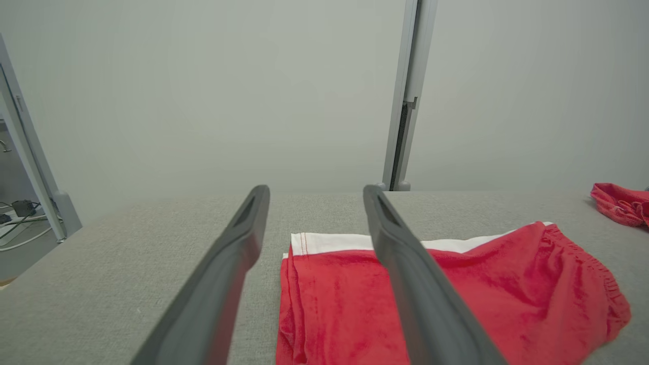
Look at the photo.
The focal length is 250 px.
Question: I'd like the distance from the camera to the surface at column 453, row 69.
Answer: 26.2 inches

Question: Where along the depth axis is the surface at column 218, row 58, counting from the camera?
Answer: 24.2 inches

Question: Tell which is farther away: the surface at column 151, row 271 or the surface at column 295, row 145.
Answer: the surface at column 295, row 145

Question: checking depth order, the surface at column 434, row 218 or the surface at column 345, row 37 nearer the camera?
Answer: the surface at column 434, row 218

